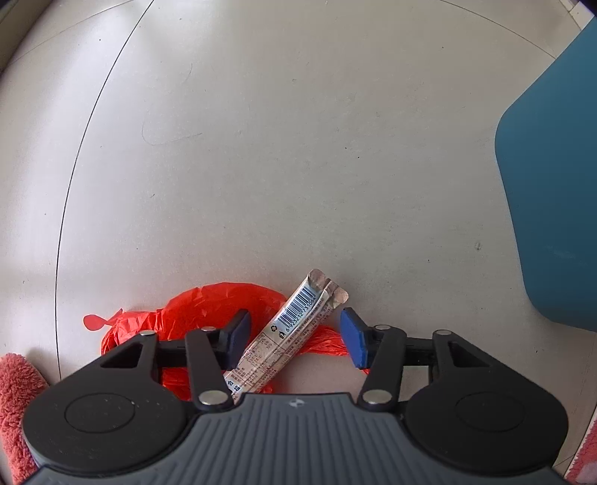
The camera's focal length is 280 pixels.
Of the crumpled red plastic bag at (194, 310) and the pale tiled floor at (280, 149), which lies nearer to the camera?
the crumpled red plastic bag
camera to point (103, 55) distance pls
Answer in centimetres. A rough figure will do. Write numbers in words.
twenty-two centimetres
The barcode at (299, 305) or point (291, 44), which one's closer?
the barcode at (299, 305)
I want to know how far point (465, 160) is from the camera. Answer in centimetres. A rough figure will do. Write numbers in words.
twenty centimetres
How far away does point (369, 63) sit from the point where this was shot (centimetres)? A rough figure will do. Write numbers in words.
twenty-one centimetres
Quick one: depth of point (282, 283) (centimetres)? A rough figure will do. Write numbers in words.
nineteen centimetres
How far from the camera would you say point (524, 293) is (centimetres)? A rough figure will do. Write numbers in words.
nineteen centimetres
